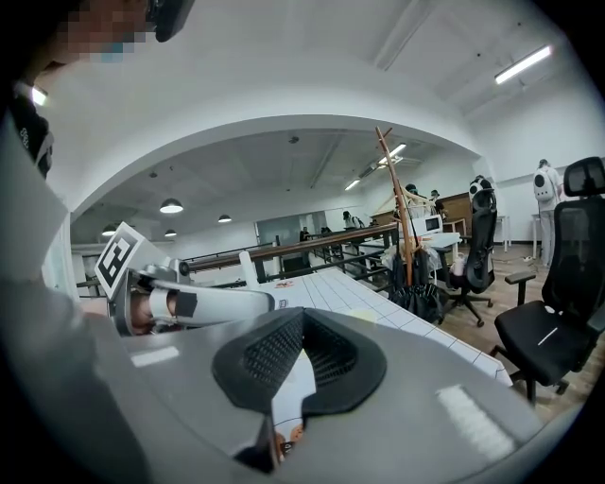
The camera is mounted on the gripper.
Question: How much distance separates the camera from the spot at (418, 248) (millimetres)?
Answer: I'd estimate 758 mm.

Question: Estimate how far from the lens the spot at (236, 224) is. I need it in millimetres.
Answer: Depth: 4995 mm.

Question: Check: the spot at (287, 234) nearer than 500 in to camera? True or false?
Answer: True

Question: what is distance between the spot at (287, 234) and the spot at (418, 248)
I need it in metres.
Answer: approx 4.742 m

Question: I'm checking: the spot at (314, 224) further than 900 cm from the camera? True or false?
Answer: False

